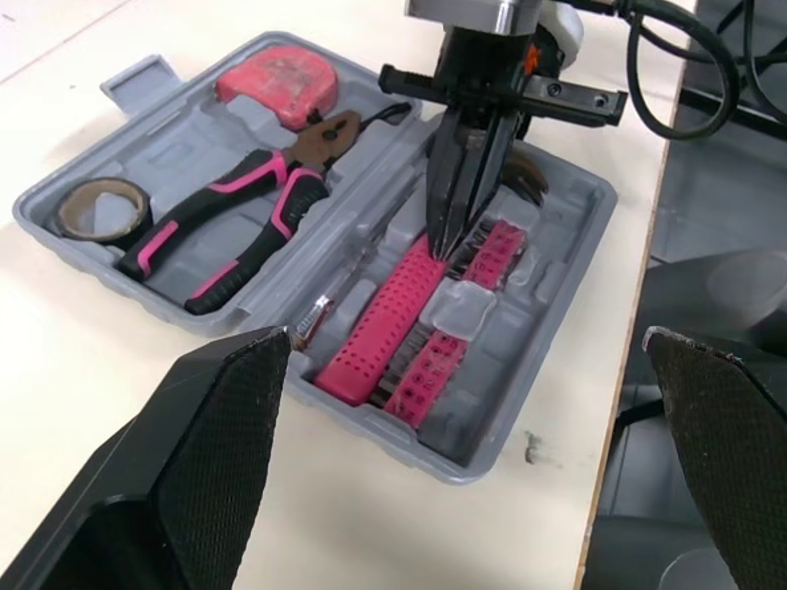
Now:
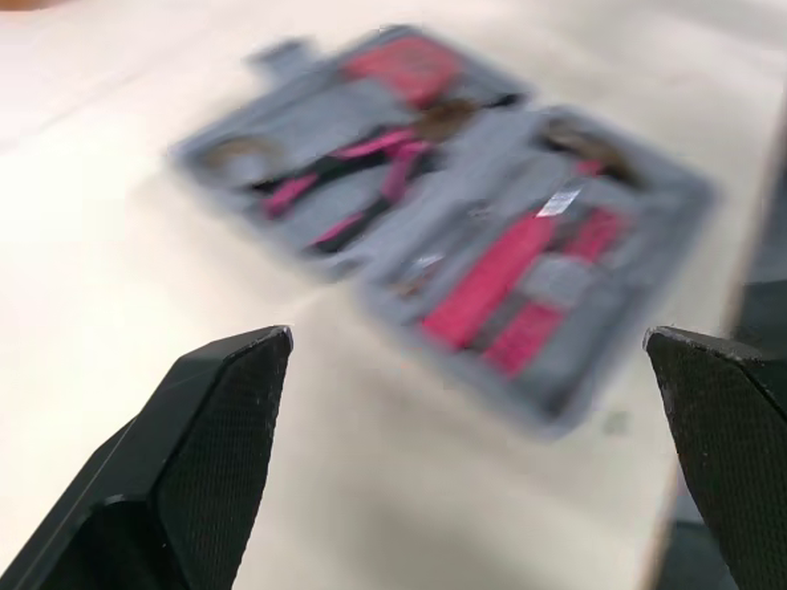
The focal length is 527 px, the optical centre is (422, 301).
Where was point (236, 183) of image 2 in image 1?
[99, 233]
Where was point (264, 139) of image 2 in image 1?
[127, 178]
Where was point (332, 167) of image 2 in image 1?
[207, 204]
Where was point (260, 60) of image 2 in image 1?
[116, 84]
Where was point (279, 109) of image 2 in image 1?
[142, 141]
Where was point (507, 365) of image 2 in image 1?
[414, 409]
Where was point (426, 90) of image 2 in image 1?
[307, 107]
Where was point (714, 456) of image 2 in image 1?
on the gripper
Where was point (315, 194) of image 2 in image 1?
[190, 237]
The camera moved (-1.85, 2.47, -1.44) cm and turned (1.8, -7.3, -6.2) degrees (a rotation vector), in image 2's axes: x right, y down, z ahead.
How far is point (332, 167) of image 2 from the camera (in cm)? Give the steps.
In image 1: (207, 204)
Lens distortion: small
With the camera's turn undone = (207, 204) rotated by (-1.8, 7.3, 6.2) degrees = (293, 207)
Parallax in y = 207 − 167 = 40 px
Pixels from centre = 207 − 301 = -94 px
Depth = (focal length × move down − pixels from centre × move ahead) / parallax = (527 × 2.47 − (-94) × (-1.44)) / 40 = (1301.69 − 135.36) / 40 = 1166.33 / 40 = 29.2 cm
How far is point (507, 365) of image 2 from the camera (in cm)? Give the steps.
In image 1: (414, 409)
Lens distortion: small
With the camera's turn undone = (414, 409) rotated by (-1.8, 7.3, 6.2) degrees = (469, 429)
Parallax in y = 429 − 365 = 64 px
Pixels from centre = 429 − 301 = 128 px
Depth = (focal length × move down − pixels from centre × move ahead) / parallax = (527 × 2.47 − 128 × (-1.44)) / 64 = (1301.69 − (-184.32)) / 64 = 1486.01 / 64 = 23.2 cm
